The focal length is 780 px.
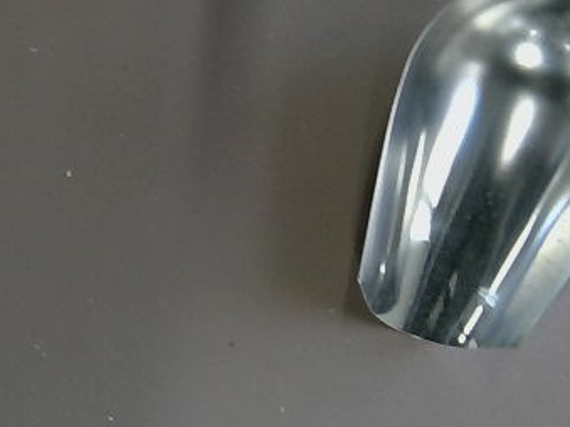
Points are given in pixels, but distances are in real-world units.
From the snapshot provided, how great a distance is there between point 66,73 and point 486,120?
16.8 centimetres

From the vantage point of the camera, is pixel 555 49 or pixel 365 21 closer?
pixel 555 49

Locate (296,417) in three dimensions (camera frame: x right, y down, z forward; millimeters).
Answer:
(5, 83, 318)

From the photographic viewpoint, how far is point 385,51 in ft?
1.07

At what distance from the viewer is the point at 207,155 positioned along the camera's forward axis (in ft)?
1.04

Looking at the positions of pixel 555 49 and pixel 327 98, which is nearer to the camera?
pixel 555 49

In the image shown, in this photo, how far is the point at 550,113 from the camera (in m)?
0.30

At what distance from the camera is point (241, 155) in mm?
320

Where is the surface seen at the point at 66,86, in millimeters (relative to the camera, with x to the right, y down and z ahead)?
(-90, -52, 314)

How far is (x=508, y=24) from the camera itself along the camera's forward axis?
0.970 ft

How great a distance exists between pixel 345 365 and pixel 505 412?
0.07 meters

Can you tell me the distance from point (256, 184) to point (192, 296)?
53 millimetres

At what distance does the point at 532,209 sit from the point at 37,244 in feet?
0.64

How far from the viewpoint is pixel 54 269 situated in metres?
0.31

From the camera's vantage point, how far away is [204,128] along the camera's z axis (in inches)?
12.55

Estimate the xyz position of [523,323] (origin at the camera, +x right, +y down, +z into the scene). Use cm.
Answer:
(9.2, 4.3, 31.0)

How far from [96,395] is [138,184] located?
88 millimetres

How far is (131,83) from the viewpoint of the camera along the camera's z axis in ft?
1.04

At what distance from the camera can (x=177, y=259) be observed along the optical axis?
12.43 inches

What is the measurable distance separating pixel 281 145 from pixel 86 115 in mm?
81
